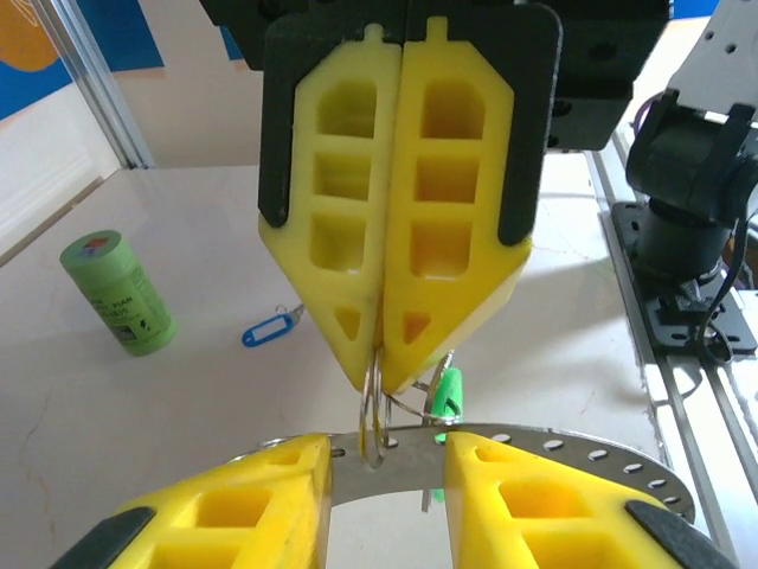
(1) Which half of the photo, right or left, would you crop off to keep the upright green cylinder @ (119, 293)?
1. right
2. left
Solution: 1
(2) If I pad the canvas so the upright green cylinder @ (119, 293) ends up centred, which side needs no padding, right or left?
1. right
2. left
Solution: 1
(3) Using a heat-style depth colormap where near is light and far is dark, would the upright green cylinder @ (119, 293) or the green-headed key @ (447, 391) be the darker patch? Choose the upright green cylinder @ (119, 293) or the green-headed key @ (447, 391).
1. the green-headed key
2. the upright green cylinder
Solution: 2
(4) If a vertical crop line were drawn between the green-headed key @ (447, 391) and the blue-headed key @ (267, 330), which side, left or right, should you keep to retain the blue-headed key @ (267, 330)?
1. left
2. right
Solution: 1
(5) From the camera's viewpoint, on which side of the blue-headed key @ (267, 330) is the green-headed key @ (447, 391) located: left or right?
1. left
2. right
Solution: 2
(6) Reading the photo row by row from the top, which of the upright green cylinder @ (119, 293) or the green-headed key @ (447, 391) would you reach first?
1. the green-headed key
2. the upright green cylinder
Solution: 2
